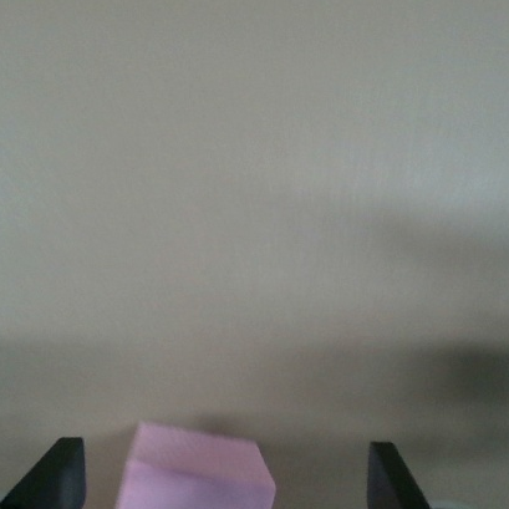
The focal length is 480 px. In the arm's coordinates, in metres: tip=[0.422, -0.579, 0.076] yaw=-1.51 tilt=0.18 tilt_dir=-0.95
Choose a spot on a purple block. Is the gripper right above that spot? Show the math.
Purple block: at (197, 494)
Spot straight below the gripper: (212, 405)
Error right in the image ~ -0.010 m
Error up in the image ~ -0.021 m
Image right, in the arm's axes = (cos(yaw), sin(yaw)) = (cos(-1.51), sin(-1.51)) = (0.061, -0.998)
Image up, in the arm's axes = (-sin(yaw), cos(yaw)) = (0.998, 0.061)
Move = error right * image right + error up * image up = -0.010 * (0.061, -0.998) + (-0.021) * (0.998, 0.061) = (-0.022, 0.009) m
New position = tip + move = (0.422, -0.579) + (-0.022, 0.009) = (0.400, -0.570) m
Distance to move = sqrt((-0.022)**2 + 0.009**2) = 0.024 m
Lined up (within 0.02 m)? 0.024 >= 0.02, so no
